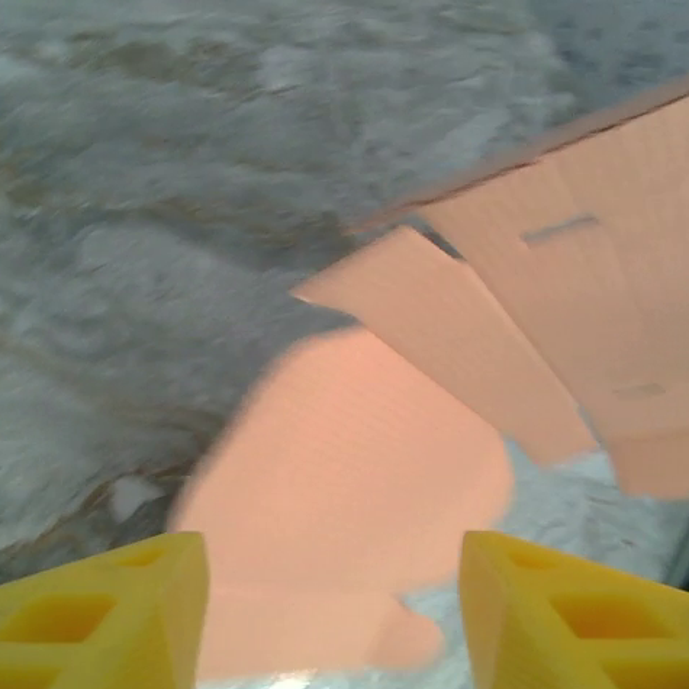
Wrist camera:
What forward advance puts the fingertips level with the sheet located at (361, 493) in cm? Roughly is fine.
Estimated 11 cm.

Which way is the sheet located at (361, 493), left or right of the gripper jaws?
right

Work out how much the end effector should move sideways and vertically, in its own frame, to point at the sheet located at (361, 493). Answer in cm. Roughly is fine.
It's 1 cm to the right and 8 cm down.

